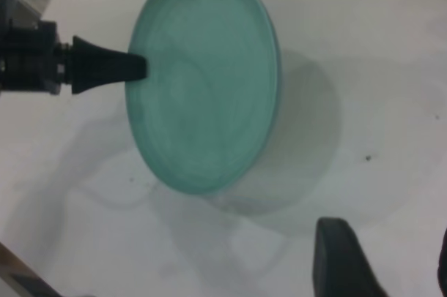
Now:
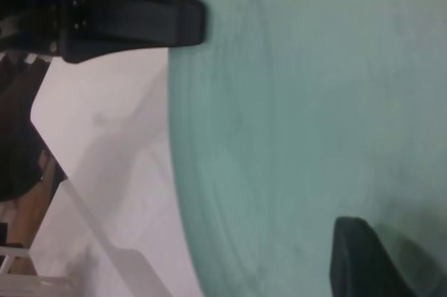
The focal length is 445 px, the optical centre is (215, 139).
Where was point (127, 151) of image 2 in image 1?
[69, 214]
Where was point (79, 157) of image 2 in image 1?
[14, 226]
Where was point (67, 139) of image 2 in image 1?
out of view
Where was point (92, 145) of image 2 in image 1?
[29, 214]
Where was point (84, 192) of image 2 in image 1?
[23, 257]
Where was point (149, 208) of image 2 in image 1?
[97, 258]
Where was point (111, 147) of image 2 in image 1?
[51, 212]
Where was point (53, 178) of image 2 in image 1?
out of view
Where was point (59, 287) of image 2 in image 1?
out of view
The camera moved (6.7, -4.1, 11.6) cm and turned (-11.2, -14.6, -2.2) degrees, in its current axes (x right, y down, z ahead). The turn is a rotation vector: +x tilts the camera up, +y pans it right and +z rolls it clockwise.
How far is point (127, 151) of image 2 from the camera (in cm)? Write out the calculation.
Same point in image 1: (69, 214)
Lens distortion: small
Without the rotation = (69, 214) rotated by (11.2, 14.6, 2.2) degrees = (188, 121)
Disparity in x = 188 - 127 = 61 px
Pixels from centre = 188 - 215 = -27 px
Depth = (focal length * move right - pixels from centre * move ahead) / disparity = (445 * 6.7 - (-27) * 11.6) / 61 = (2981.5 - (-313.2)) / 61 = 3294.7 / 61 = 54.0 cm
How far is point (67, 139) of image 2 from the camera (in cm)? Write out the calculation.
Same point in image 1: out of view, so can't triangulate
Depth: about 66.6 cm
